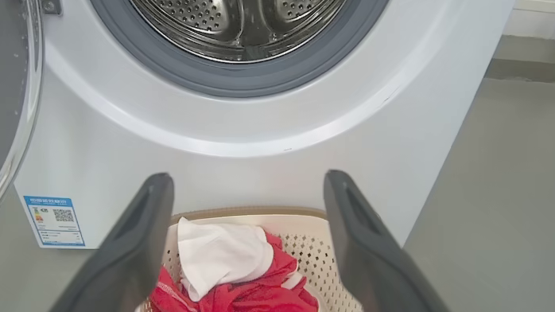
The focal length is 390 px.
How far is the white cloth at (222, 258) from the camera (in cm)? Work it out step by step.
True size ≈ 12.5 cm
Edges: (179, 260), (272, 256)
Size in the image = √((272 - 179)² + (260 - 256)²) = 93 px
Distance = focal length × true size / size in the image = 390 × 12.5 / 93 = 52.4 cm
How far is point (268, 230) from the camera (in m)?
0.57
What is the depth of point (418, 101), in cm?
47.9
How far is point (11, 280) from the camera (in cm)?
56.3
